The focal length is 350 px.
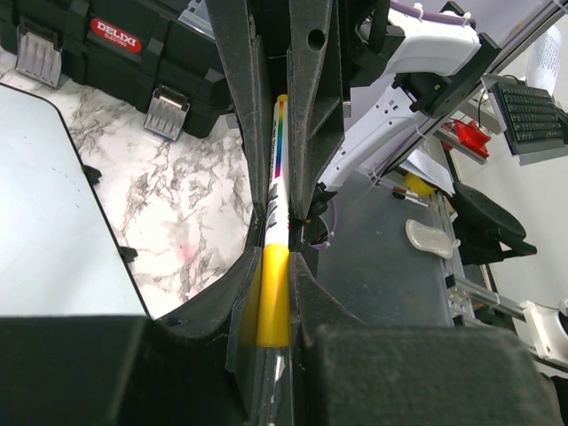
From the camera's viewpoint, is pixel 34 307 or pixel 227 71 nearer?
pixel 227 71

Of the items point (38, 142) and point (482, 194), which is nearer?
point (38, 142)

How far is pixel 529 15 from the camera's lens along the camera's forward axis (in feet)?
2.151

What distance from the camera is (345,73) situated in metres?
0.202

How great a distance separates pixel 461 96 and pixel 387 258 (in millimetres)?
423

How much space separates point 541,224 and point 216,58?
2384 millimetres

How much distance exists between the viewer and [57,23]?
1.796 feet

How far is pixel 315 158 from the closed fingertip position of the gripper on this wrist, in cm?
6.2

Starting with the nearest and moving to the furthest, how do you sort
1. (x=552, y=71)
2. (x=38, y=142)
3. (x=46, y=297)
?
(x=46, y=297)
(x=38, y=142)
(x=552, y=71)

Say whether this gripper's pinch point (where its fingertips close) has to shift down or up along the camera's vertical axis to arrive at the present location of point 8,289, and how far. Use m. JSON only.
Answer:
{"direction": "down", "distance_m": 0.053}

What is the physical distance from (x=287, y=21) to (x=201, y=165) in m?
0.547

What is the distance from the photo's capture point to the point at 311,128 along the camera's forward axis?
171 millimetres

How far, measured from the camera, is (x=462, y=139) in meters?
1.420

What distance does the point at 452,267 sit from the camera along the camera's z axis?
91.3cm

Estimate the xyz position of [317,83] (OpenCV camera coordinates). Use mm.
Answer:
(14, -60, 157)

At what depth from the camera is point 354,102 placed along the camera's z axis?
0.828 meters

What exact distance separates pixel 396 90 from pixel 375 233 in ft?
1.326

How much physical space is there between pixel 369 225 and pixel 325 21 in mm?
730

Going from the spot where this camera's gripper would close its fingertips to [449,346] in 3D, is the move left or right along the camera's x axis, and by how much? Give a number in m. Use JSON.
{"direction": "right", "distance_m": 0.022}

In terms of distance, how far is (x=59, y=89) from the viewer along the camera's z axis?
626 millimetres

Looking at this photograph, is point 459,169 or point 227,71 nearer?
point 227,71

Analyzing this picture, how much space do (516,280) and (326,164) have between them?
8.488ft

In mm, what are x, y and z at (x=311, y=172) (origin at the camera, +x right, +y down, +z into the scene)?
(13, -22, 172)

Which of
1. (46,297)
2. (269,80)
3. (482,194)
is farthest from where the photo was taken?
(482,194)

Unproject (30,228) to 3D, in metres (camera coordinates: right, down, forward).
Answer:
(-0.297, 0.013, 0.399)

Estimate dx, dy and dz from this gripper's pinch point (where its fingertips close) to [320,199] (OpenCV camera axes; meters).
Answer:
(0.067, -0.050, 0.465)

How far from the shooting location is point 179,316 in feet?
0.253
